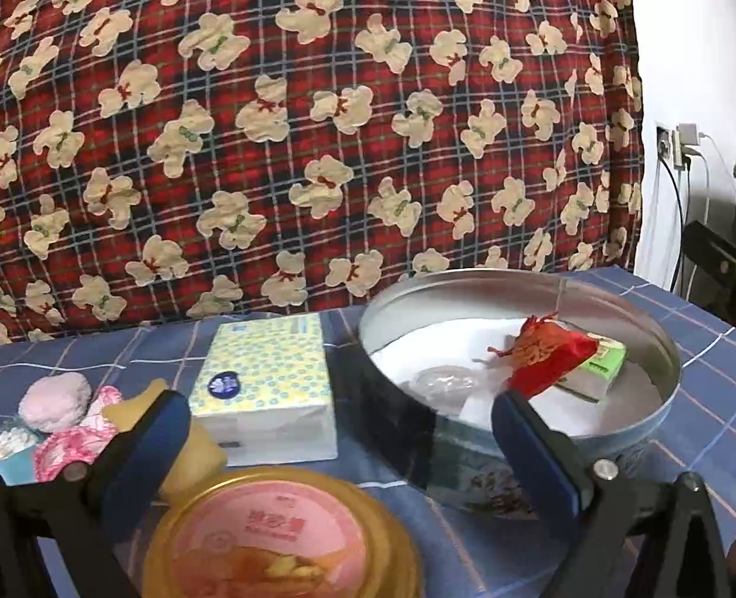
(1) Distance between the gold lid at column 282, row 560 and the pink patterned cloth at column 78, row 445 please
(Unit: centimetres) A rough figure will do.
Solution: 14
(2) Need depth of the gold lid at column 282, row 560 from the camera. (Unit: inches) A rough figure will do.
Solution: 4
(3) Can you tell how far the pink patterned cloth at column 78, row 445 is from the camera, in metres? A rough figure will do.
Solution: 0.14
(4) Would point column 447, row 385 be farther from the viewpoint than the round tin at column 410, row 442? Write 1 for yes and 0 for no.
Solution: 1
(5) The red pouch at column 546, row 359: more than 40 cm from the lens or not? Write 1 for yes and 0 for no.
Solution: 0
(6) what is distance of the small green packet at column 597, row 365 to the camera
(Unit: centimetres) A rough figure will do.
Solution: 25
